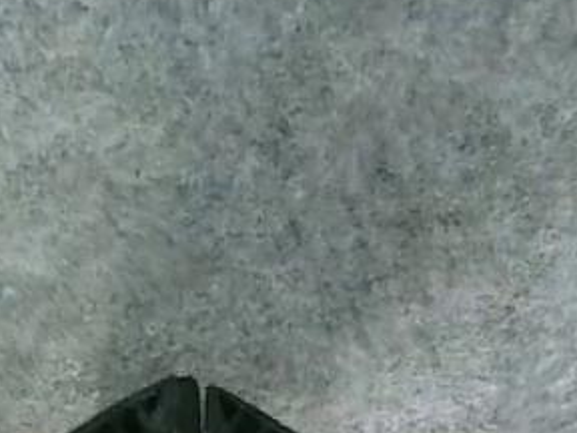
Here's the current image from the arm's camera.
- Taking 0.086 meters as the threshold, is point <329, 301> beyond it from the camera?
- yes
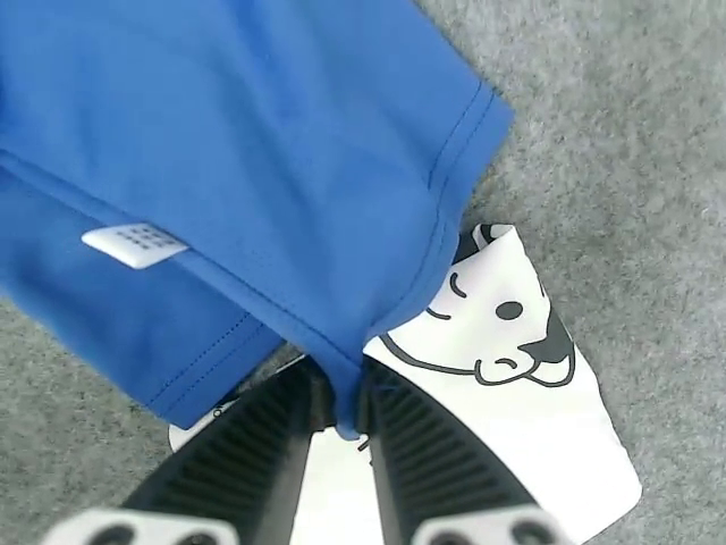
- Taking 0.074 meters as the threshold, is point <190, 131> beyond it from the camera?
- yes
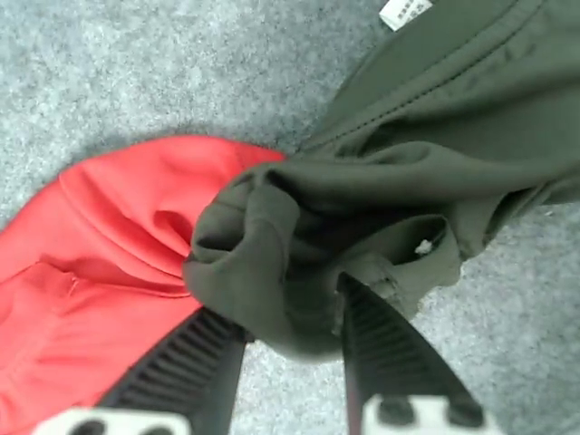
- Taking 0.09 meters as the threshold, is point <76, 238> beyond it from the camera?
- yes
